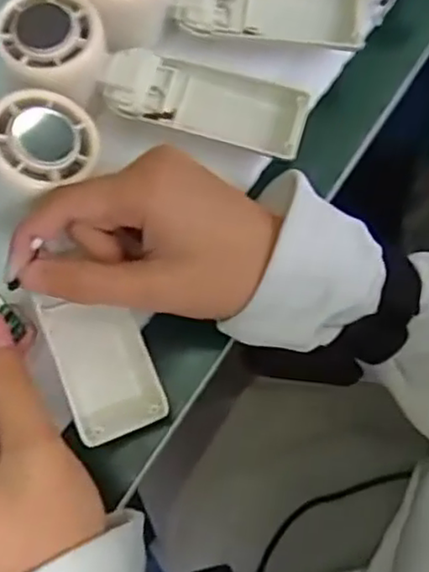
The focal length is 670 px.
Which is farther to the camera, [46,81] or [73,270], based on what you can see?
[46,81]

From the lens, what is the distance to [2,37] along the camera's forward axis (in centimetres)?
33.4

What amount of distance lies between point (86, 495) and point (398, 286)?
175 millimetres

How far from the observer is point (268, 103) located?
1.163 feet

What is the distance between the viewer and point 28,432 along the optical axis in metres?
0.288

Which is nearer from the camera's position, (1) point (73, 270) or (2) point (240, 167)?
(1) point (73, 270)

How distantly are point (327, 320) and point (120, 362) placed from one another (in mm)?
103

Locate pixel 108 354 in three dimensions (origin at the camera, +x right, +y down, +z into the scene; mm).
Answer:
(-52, 33, 334)

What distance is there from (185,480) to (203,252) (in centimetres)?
24.0

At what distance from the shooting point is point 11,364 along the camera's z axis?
29.8 centimetres

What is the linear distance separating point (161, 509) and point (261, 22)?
332 millimetres

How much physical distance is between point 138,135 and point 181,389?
147 mm

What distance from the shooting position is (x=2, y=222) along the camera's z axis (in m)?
0.337

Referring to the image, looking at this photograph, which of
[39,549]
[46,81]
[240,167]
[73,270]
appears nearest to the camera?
[39,549]

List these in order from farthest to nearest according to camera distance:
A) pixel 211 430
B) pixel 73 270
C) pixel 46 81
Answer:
pixel 211 430, pixel 46 81, pixel 73 270

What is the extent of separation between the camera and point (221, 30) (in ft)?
1.210

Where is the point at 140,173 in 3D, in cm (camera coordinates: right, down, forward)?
(-3.3, -5.0, 29.8)

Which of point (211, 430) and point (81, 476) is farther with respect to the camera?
point (211, 430)

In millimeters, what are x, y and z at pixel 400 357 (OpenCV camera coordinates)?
(96, 36, 348)

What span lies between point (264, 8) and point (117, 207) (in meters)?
0.171

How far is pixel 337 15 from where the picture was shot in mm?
389

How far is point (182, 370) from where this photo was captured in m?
0.393

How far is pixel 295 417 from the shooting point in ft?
1.584
